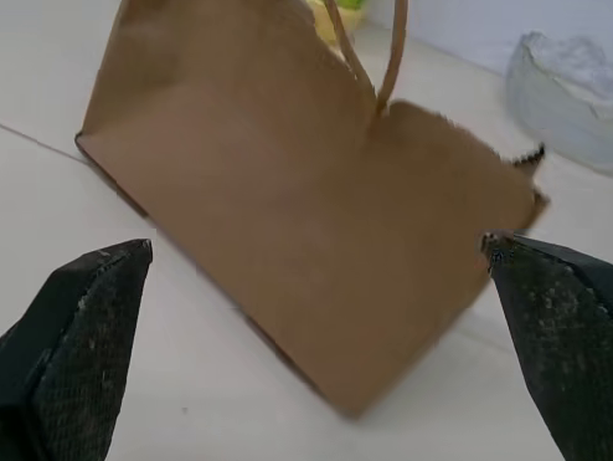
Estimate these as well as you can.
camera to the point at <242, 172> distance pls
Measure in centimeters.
I'd estimate 22.4 cm.

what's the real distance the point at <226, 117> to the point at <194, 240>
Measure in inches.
Somewhere around 2.4 in.

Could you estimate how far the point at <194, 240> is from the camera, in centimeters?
About 23.6 cm.

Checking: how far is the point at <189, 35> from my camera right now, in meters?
0.225 m or so.

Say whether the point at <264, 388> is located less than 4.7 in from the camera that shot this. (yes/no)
no

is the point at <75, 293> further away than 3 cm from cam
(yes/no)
yes

